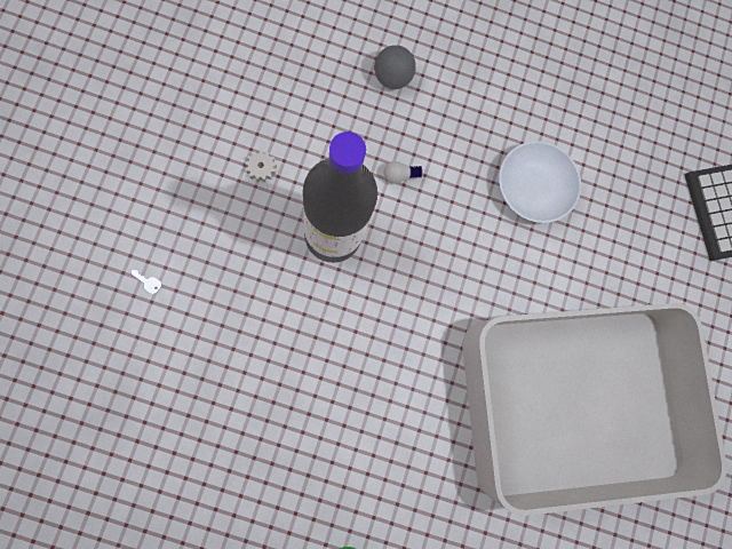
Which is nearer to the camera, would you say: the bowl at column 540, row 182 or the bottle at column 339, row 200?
the bottle
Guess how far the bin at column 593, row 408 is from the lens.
approximately 0.750 m
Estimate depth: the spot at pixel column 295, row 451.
approximately 0.708 m
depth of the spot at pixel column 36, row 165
approximately 0.734 m
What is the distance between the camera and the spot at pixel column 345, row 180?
approximately 0.493 m
